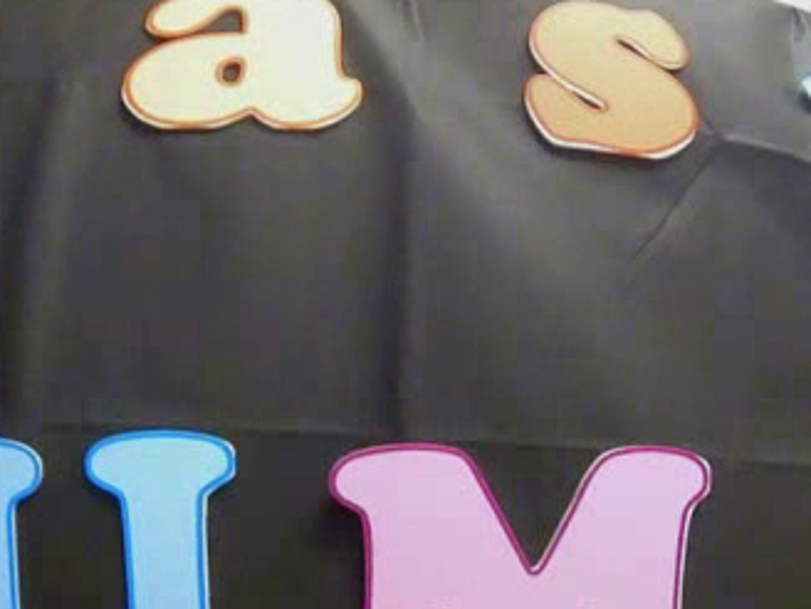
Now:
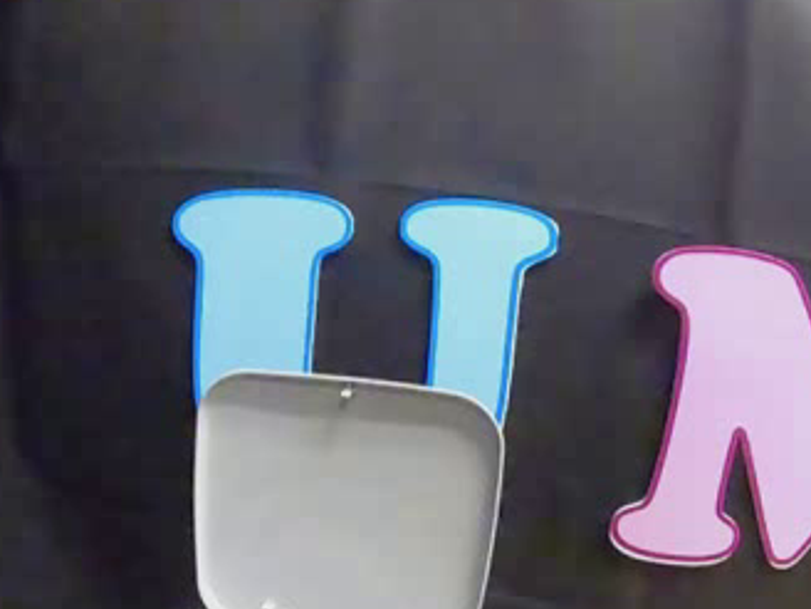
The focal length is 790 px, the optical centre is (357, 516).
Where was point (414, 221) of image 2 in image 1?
[98, 458]
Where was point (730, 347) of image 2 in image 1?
[413, 543]
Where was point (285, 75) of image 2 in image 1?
out of view
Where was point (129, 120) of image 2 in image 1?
out of view
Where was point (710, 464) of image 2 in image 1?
out of view
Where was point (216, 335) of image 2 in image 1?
out of view
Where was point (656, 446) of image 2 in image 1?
out of view
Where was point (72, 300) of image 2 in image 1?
out of view
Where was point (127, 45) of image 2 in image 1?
out of view
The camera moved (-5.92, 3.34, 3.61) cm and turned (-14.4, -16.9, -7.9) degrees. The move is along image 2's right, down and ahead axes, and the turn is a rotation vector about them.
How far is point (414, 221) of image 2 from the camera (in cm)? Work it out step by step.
Same point in image 1: (98, 458)
Lens distortion: too large to triangulate
Estimated depth ≈ 62.4 cm
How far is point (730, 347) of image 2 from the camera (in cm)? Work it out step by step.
Same point in image 1: (413, 543)
Lens distortion: too large to triangulate
Estimated depth ≈ 59.7 cm
